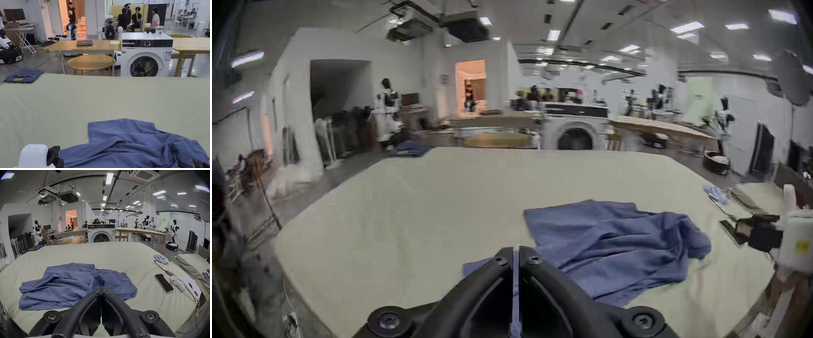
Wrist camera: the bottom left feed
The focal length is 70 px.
Prompt: What's the distance from my viewpoint to pixel (x=52, y=230)?
A: 4.07 metres
B: 7.22 metres
Response: A

Prompt: Quick one: depth of pixel (x=109, y=237)?
A: 0.88 metres
B: 1.50 metres
Response: B

Prompt: Pixel (x=157, y=287) and pixel (x=53, y=240): which of them is farther from the lens?
A: pixel (x=157, y=287)
B: pixel (x=53, y=240)
Response: B

Prompt: Say whether pixel (x=78, y=217) is located less than 8.7 metres from the camera that shot this.
A: No
B: Yes
Response: B

Prompt: How far back from the lens is pixel (x=57, y=235)?
A: 0.93 metres
B: 0.63 metres
C: 1.37 metres
D: 2.01 metres
Response: C

